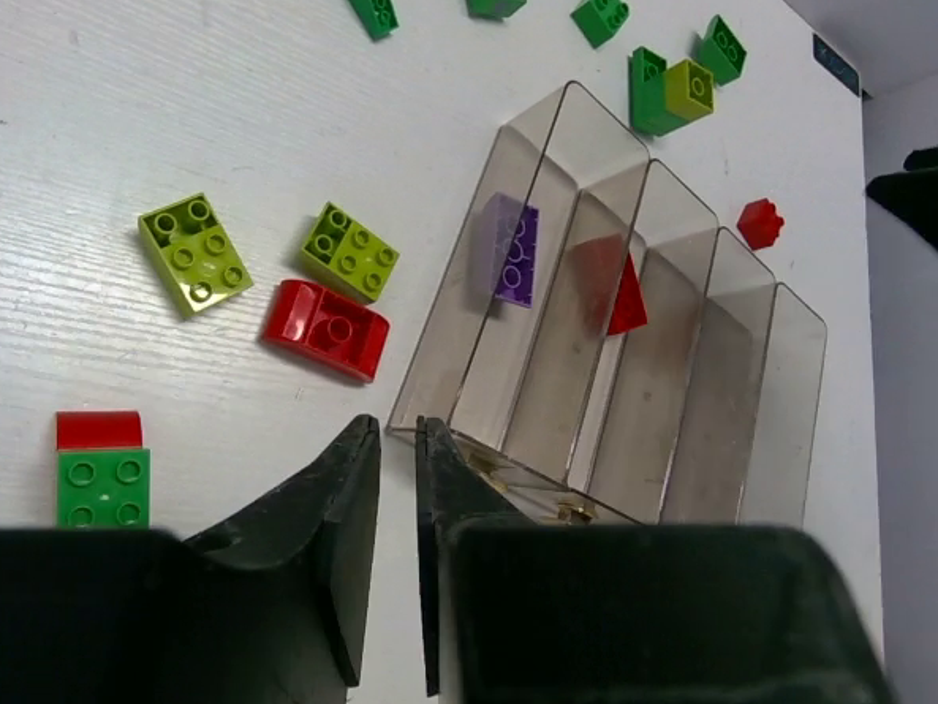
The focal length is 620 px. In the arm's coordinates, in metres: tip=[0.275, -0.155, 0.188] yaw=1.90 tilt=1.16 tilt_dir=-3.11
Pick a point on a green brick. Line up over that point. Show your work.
Green brick: pixel (190, 250)
Going straight down, the gripper lands at: (204, 450)
Error right in the picture ≈ -0.019 m
Error up in the picture ≈ 0.086 m
Picture right, in the arm's axes = (cos(yaw), sin(yaw)) = (cos(1.90), sin(1.90)) = (-0.323, 0.946)
Picture up, in the arm's axes = (-sin(yaw), cos(yaw)) = (-0.946, -0.323)
Move = error right * picture right + error up * picture up = -0.019 * (-0.323, 0.946) + 0.086 * (-0.946, -0.323) = (-0.075, -0.046) m
Target = tip + move = (0.275, -0.155) + (-0.075, -0.046) = (0.200, -0.201) m
Distance to move = sqrt((-0.075)^2 + (-0.046)^2) = 0.088 m
Lined up before moving (within 0.02 m)? 0.088 >= 0.02, so no
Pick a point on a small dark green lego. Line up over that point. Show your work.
Small dark green lego: pixel (601, 13)
Going straight down, the gripper lands at: (204, 450)
Error right in the picture ≈ 0.250 m
Error up in the picture ≈ 0.323 m
Picture right, in the arm's axes = (cos(yaw), sin(yaw)) = (cos(1.90), sin(1.90)) = (-0.323, 0.946)
Picture up, in the arm's axes = (-sin(yaw), cos(yaw)) = (-0.946, -0.323)
Move = error right * picture right + error up * picture up = 0.250 * (-0.323, 0.946) + 0.323 * (-0.946, -0.323) = (-0.386, 0.132) m
Target = tip + move = (0.275, -0.155) + (-0.386, 0.132) = (-0.111, -0.023) m
Distance to move = sqrt((-0.386)^2 + 0.132^2) = 0.408 m
Lined up before moving (within 0.02 m)? 0.408 >= 0.02, so no
